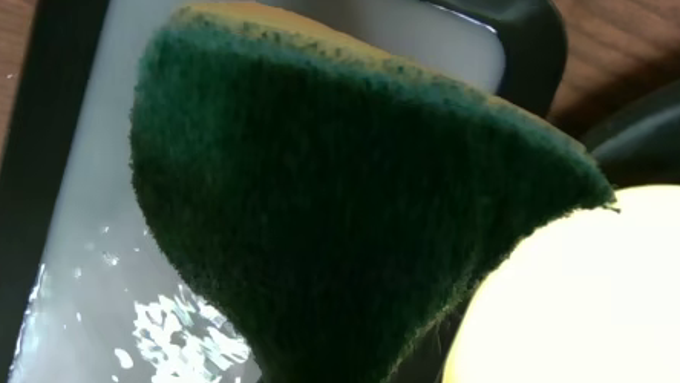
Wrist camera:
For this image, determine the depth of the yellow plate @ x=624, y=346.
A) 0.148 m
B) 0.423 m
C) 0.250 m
C) 0.250 m
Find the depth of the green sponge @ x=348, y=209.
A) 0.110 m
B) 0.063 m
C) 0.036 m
B) 0.063 m
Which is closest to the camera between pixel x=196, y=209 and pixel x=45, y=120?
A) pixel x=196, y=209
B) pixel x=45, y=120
A) pixel x=196, y=209
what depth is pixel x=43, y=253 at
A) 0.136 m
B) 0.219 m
B) 0.219 m
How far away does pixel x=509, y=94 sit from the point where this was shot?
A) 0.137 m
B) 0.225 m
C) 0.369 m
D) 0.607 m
B) 0.225 m
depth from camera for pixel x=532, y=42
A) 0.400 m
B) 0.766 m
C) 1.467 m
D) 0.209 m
D) 0.209 m
